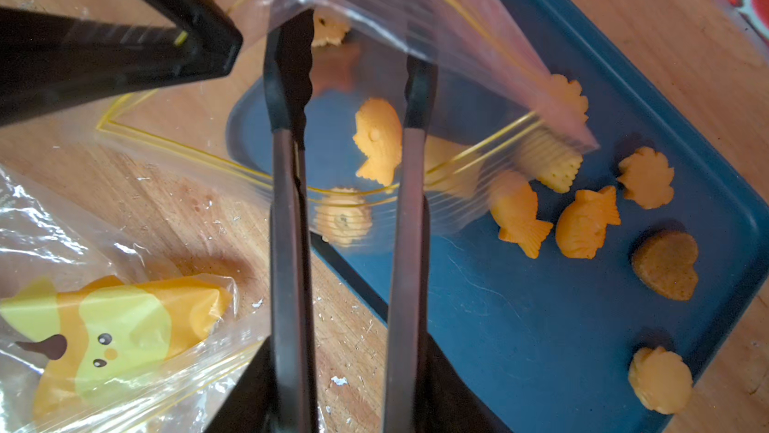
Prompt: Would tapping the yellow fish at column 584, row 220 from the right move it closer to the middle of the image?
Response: Yes

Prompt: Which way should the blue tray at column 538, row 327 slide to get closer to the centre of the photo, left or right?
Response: Left

